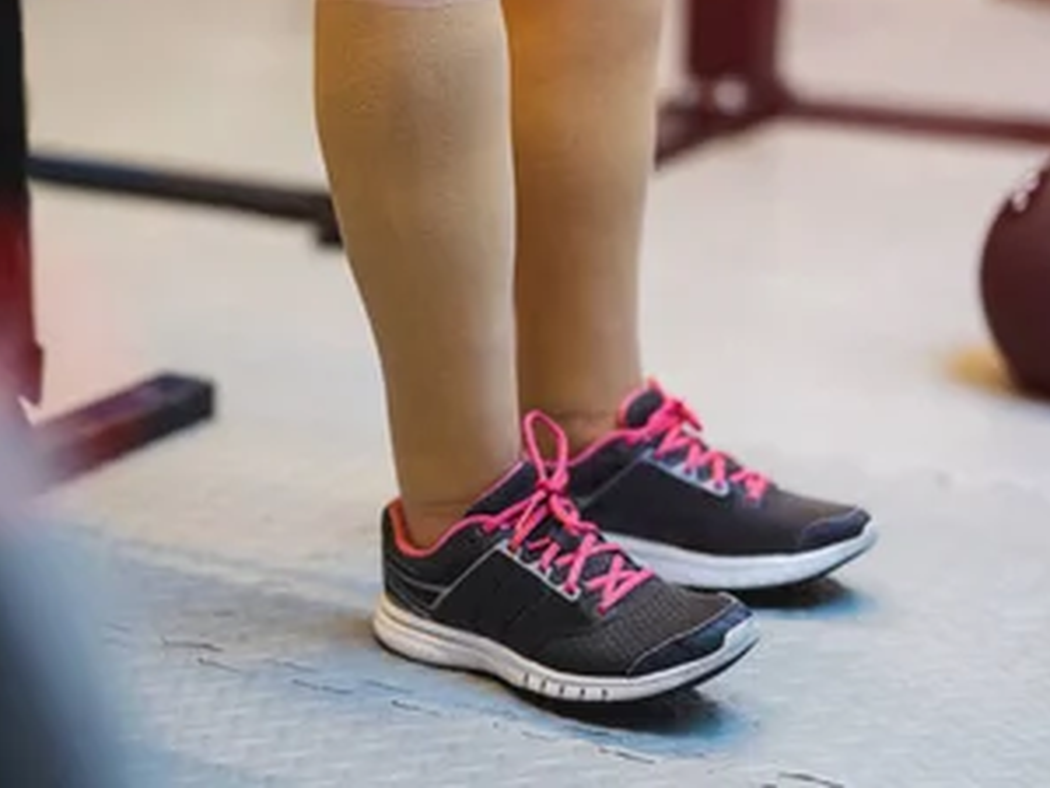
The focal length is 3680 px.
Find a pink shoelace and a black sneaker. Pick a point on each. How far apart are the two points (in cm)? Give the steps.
Pink shoelace: pixel (561, 523), depth ≈ 233.8 cm
Black sneaker: pixel (551, 597), depth ≈ 230.6 cm
Gap across the image ≈ 4.3 cm
Depth gap = 233.8 - 230.6 = 3.2 cm
Distance = √(gap across the image² + depth gap²) = √(4.3² + 3.2²) = 5.4 cm
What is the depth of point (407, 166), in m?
2.258
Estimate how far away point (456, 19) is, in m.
2.248
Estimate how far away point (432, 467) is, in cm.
234.5
